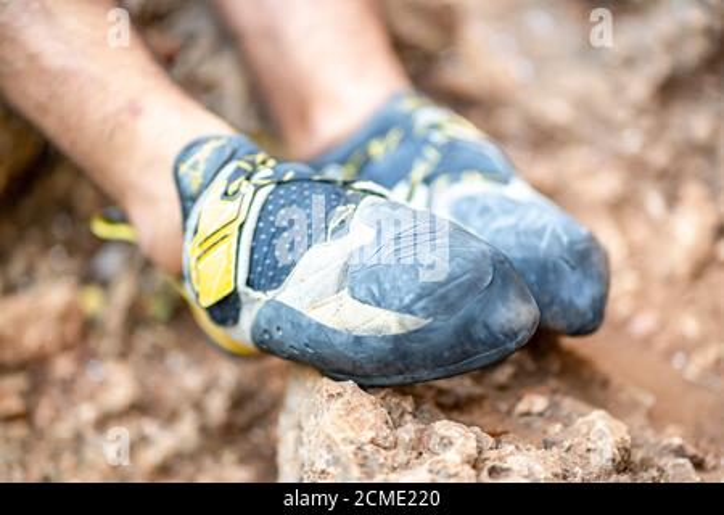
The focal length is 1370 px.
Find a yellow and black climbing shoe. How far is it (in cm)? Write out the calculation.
Pixel: (338, 272)
Edges: (184, 211), (522, 343)
Size in pixels = sqrt((522 - 184)^2 + (343 - 211)^2) = 363 px
Actual size ≈ 19.0 cm
Distance = focal length * actual size / size in pixels = 1370 * 19.0 / 363 = 71.7 cm
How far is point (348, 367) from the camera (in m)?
0.71
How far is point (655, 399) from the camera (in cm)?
84.0
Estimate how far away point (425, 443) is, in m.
0.70
